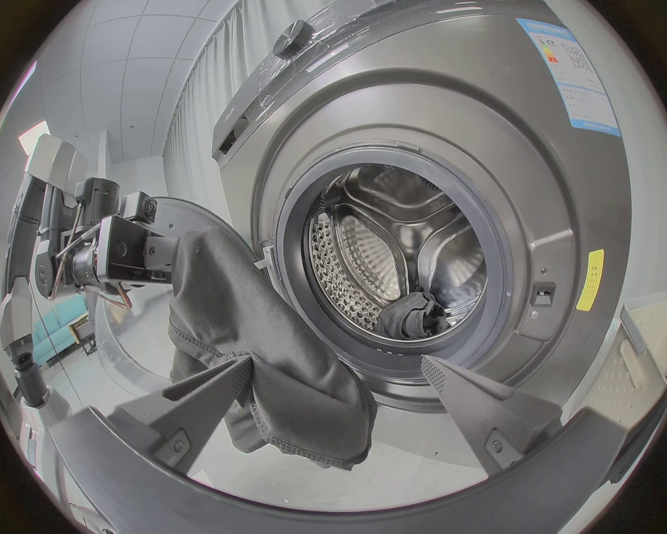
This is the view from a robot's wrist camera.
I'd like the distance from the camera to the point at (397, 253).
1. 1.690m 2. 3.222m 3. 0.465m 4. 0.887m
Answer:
3
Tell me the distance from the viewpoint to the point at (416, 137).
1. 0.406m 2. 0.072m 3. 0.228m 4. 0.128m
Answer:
4
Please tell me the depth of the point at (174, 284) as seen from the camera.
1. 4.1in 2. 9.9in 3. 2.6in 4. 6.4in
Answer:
1
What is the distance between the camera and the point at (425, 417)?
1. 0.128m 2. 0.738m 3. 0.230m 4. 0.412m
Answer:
3
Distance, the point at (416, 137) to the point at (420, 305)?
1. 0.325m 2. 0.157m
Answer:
1
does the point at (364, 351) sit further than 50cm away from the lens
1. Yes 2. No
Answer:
2
